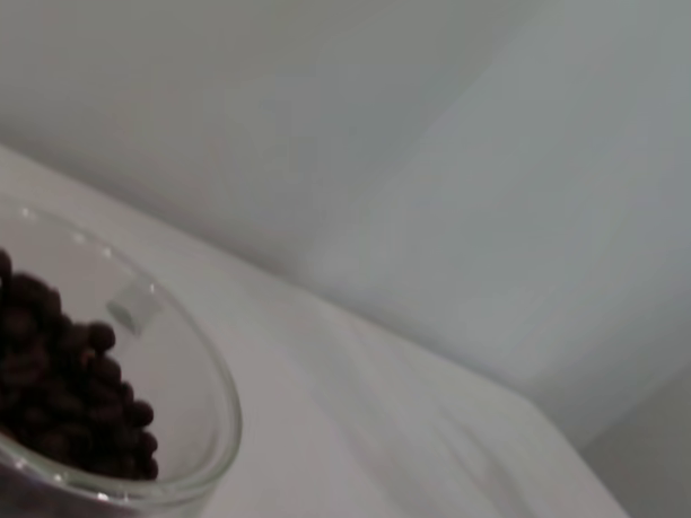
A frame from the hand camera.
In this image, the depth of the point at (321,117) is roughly 45cm.
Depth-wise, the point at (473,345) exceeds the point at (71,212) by 37cm.
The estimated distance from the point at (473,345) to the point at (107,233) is 46cm.
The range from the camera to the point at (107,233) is 37cm.
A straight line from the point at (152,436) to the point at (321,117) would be 32cm long.
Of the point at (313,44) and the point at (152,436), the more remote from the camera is the point at (313,44).
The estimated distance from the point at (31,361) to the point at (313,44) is 31cm.
